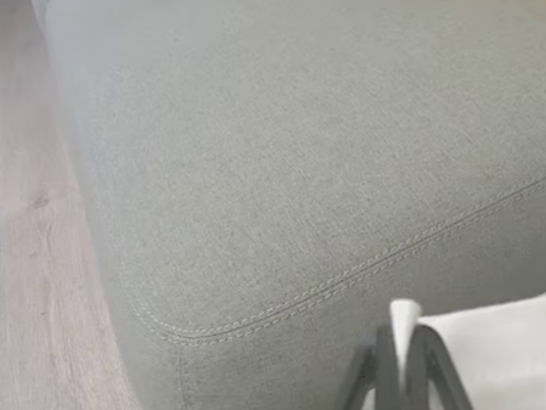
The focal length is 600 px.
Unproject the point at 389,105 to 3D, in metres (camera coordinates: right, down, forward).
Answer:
(0.099, -0.084, 0.510)

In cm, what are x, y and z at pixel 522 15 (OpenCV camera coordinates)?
(25.4, -19.7, 60.2)

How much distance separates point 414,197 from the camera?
0.43 metres

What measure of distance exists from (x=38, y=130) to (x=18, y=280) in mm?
634

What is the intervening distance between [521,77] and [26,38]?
87.03 inches

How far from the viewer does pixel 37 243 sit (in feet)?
4.04

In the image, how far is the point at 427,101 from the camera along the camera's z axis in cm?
50.0

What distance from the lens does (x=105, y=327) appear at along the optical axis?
96.9 cm

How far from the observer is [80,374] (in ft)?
2.96

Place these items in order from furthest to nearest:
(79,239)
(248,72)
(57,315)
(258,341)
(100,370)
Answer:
1. (79,239)
2. (57,315)
3. (100,370)
4. (248,72)
5. (258,341)

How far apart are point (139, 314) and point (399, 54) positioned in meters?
0.33

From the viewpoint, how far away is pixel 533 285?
0.42 metres

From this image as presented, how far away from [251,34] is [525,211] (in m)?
0.40

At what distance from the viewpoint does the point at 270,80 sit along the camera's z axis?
60.2 centimetres

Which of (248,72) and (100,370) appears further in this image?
(100,370)

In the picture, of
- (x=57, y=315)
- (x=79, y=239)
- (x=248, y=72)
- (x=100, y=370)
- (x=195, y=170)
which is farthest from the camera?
(x=79, y=239)

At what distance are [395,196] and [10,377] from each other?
74.8 centimetres

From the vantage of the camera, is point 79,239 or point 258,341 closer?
point 258,341

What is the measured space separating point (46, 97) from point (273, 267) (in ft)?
5.23

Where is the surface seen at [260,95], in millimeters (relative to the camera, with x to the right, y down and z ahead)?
(-8, -100, 584)

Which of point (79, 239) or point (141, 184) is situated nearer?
point (141, 184)

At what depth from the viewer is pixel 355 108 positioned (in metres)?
0.52

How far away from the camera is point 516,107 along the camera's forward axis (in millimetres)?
469
